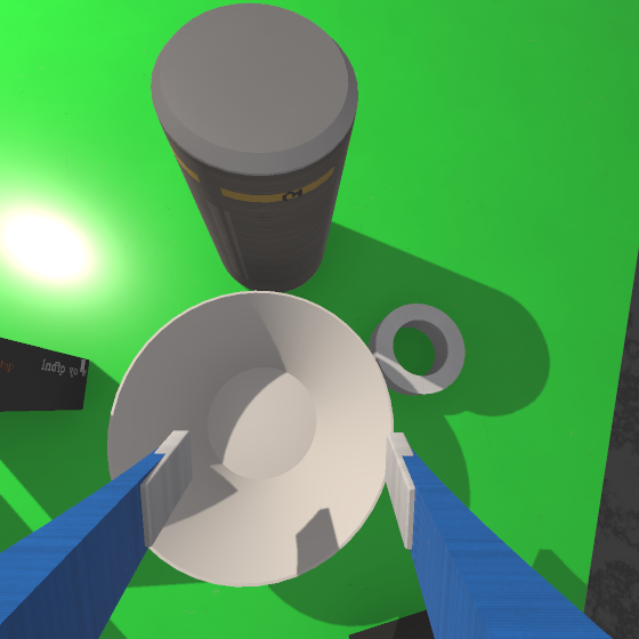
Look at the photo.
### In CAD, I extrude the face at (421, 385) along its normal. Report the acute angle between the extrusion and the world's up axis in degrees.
0

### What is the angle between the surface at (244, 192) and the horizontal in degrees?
90

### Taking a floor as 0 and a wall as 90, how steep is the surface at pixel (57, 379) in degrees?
90

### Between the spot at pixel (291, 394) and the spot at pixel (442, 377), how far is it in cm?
8

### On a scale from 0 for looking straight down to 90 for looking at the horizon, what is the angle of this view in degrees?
15

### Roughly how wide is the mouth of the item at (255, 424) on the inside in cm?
12

